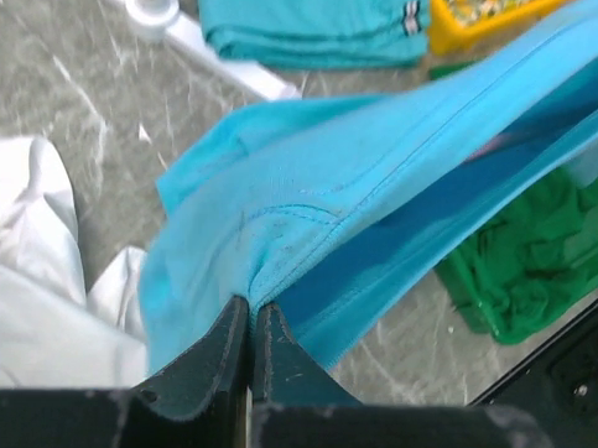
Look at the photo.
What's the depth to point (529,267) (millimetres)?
551
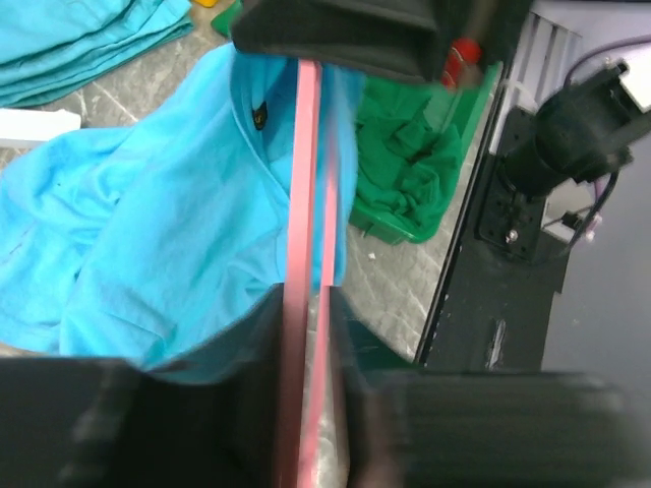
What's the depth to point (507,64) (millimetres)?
541
